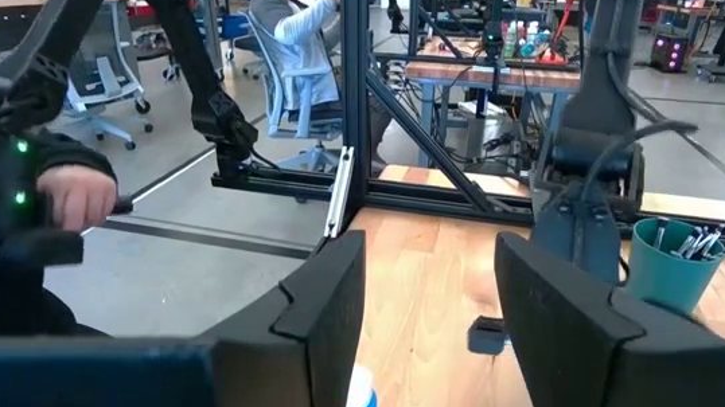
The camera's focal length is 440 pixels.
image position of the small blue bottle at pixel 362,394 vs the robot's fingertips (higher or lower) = lower
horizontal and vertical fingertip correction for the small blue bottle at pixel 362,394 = 1.4 inches to the left and 8.2 inches down
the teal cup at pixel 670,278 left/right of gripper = right
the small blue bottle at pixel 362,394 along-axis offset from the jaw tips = 5.8 inches
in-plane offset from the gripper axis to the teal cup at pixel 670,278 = 10.7 inches to the right and 7.8 inches down
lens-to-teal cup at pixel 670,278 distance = 17.5 inches
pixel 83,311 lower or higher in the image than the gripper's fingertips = lower
